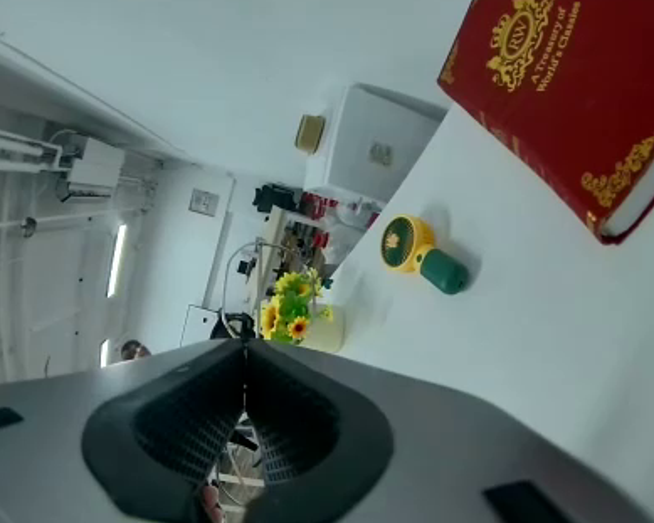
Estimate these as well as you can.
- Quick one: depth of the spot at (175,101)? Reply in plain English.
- From the viewpoint of this photo, the spot at (175,101) is 95.9 centimeters away.
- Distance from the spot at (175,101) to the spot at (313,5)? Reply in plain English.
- The direct distance between the spot at (313,5) and the spot at (175,101) works out to 102.8 centimeters.
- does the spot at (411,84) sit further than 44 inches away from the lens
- no
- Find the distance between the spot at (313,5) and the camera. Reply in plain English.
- The camera sees the spot at (313,5) at a depth of 33.2 centimeters.
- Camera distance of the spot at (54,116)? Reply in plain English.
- The distance from the camera to the spot at (54,116) is 125.7 centimeters.
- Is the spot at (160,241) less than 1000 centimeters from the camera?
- yes
